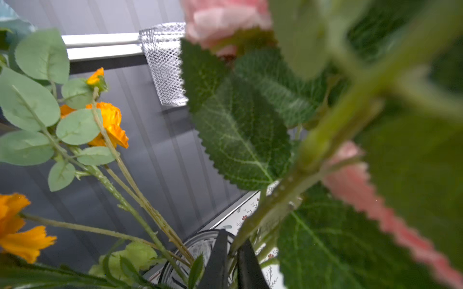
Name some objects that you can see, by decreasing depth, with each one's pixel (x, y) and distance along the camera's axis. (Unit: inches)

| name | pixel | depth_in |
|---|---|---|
| orange artificial flower | [111, 114] | 7.4 |
| orange artificial flower | [94, 79] | 6.9 |
| green eucalyptus stem | [95, 171] | 6.5 |
| green eucalyptus stem | [60, 150] | 5.8 |

